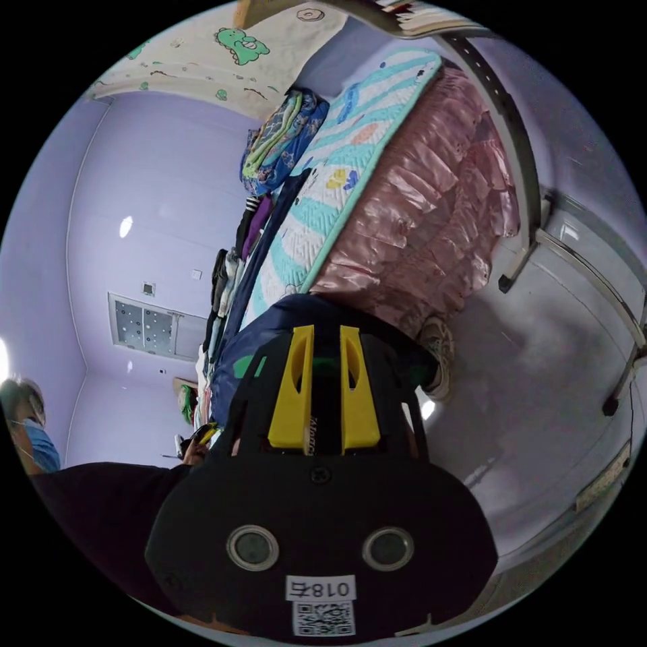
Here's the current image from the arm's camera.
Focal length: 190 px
Measure how much further back the spot at (195, 313) is relative to the spot at (279, 399). (Unit: feet) Answer in JSON. -> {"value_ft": 6.0}
The spot at (443, 194) further away than the spot at (176, 426)? Answer in JSON. -> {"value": false}
the spot at (159, 302) further than 9 ft from cam
Answer in JSON. -> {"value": false}
Estimate the camera's range to the spot at (230, 187). (Unit: feet) Answer in JSON. -> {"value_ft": 4.2}
Can you tell how far the spot at (445, 327) is from the camera in feet? Answer in JSON. -> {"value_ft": 1.6}
Say how far the spot at (279, 399) is from the spot at (195, 313). (Unit: feet) Answer in JSON. -> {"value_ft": 7.6}
Between the spot at (230, 187) and the spot at (445, 327), what's the distance in feet? Answer in JSON. -> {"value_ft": 6.2}
